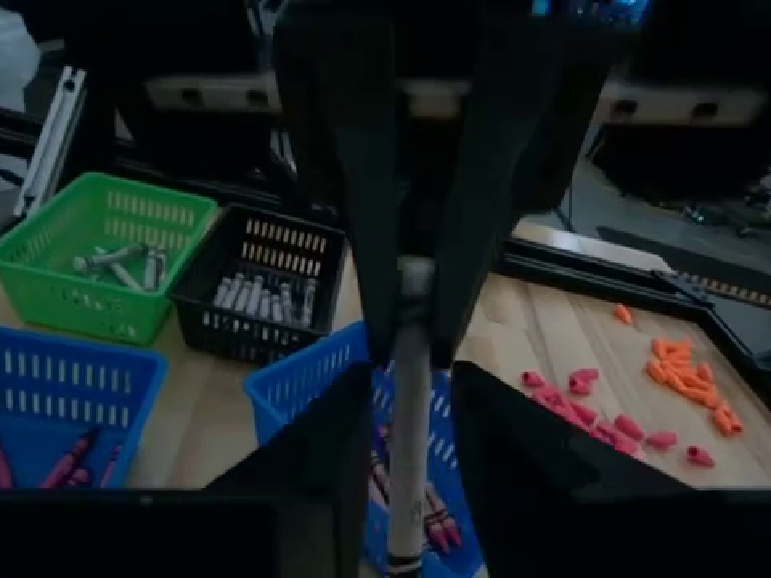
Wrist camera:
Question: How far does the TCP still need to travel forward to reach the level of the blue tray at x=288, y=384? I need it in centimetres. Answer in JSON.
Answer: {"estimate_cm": 18.4}

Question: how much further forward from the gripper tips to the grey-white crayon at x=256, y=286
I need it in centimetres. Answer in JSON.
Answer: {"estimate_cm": 33.0}

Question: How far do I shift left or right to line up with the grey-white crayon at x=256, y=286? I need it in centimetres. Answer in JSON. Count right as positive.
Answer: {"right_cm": -10.4}

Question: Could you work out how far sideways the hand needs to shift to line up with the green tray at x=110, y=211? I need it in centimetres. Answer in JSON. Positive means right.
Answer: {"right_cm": -23.3}

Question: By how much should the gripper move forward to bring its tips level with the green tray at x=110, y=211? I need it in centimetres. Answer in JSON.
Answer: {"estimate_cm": 35.5}

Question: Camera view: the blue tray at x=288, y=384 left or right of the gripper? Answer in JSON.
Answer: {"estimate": "left"}

